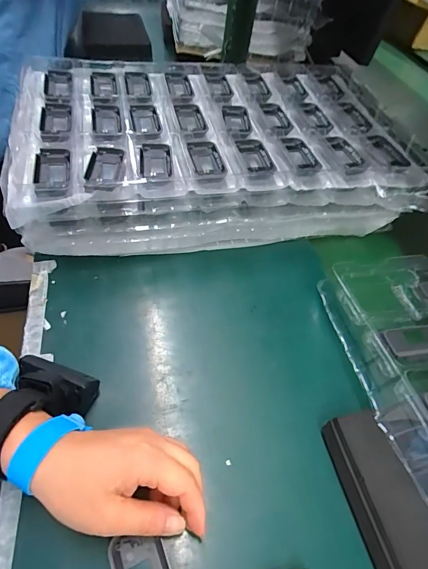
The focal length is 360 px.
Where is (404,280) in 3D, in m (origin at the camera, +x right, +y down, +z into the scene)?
(0.225, -0.004, 0.431)

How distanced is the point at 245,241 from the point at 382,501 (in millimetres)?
316

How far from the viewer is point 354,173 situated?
0.45 meters

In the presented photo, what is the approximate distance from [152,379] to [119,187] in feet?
0.66

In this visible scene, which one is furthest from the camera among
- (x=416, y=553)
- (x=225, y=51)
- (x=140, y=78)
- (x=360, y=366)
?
(x=225, y=51)

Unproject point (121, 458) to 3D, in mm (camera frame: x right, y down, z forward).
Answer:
(-63, 119, 246)

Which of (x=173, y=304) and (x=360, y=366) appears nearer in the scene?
(x=360, y=366)

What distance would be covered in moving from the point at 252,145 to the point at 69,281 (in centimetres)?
28.5

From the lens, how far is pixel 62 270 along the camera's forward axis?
428 mm

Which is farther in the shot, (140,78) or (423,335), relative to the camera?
(140,78)

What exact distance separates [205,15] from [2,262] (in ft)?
2.53

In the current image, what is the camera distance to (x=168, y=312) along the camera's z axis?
0.41 metres

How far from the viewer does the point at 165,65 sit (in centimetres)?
55.6

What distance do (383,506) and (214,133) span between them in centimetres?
42.3

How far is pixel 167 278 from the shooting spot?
442mm

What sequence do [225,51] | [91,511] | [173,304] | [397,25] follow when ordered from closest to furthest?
[91,511], [173,304], [225,51], [397,25]

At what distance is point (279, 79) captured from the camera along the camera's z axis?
0.60 metres

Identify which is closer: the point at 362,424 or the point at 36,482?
the point at 36,482

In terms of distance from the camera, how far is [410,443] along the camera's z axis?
29.9cm

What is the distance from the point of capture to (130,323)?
1.284 ft

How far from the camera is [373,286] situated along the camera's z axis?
0.44 metres

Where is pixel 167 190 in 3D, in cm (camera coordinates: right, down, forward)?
(-5.2, -10.4, 39.4)

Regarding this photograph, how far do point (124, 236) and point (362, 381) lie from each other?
0.30 metres
